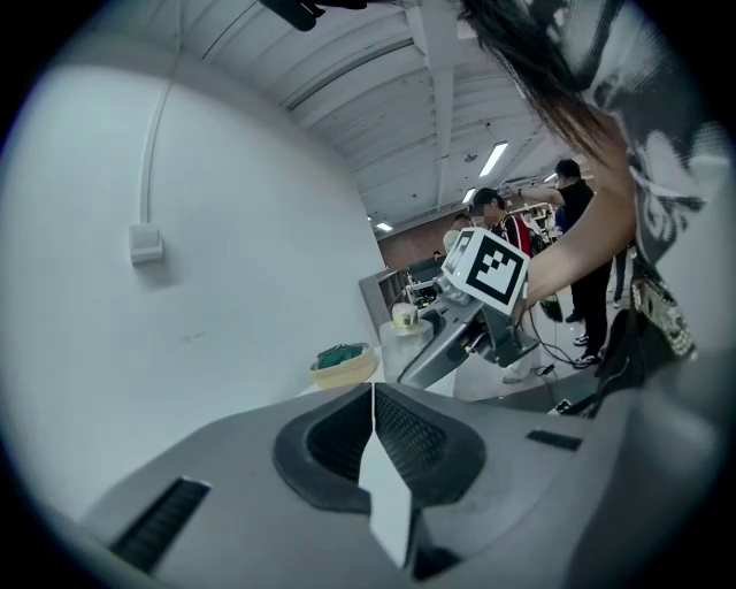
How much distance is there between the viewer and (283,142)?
0.879 meters

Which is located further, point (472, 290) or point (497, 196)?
point (497, 196)

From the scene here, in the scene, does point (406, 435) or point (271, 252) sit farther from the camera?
point (271, 252)

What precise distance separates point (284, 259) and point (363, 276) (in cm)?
80.9

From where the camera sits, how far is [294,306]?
714 millimetres

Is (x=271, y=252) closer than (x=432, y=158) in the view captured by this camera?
Yes

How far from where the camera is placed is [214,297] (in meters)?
0.421

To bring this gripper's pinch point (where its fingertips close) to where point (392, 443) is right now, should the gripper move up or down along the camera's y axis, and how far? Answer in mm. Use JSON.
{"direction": "down", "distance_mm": 33}

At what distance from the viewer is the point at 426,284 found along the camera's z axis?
11.584 ft

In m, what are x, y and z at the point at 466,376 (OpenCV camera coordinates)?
(0.958, 0.808, 1.481)

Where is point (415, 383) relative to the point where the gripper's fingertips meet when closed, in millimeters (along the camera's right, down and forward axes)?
(40, 38, 54)

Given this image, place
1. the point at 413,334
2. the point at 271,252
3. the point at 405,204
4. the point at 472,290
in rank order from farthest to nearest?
the point at 405,204
the point at 271,252
the point at 413,334
the point at 472,290

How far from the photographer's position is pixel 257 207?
63.3cm

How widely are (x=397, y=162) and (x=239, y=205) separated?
273.1 centimetres

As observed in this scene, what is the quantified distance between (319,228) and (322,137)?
1.423 meters

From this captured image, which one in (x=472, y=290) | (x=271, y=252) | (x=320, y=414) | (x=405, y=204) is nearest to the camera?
(x=320, y=414)

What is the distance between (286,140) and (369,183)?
218.3 cm

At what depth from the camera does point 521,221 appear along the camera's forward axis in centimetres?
97.5

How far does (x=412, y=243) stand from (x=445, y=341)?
4.463 meters

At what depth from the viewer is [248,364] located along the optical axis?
46.3cm

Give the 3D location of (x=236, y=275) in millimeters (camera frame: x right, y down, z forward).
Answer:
(-449, -65, 504)

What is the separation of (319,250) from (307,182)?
1.758ft

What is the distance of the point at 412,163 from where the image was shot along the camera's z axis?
8.152 ft

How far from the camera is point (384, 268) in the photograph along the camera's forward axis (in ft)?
6.820

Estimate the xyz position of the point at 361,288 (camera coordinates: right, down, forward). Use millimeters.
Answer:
(-54, -49, 1301)

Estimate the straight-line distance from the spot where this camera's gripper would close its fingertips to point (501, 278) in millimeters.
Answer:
138

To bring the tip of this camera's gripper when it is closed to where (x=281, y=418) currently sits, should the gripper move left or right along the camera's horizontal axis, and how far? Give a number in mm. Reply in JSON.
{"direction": "left", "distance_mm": 45}
